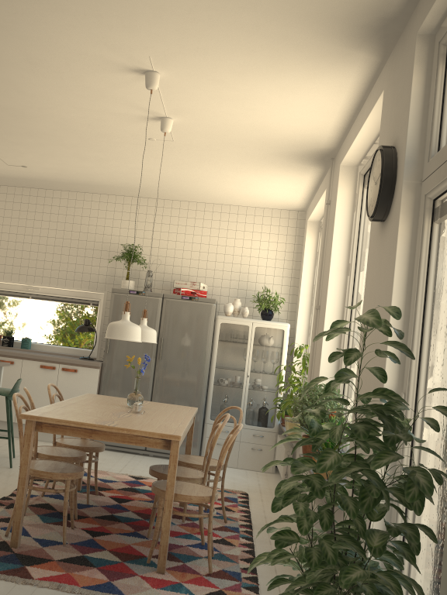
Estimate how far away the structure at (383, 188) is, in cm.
336.2
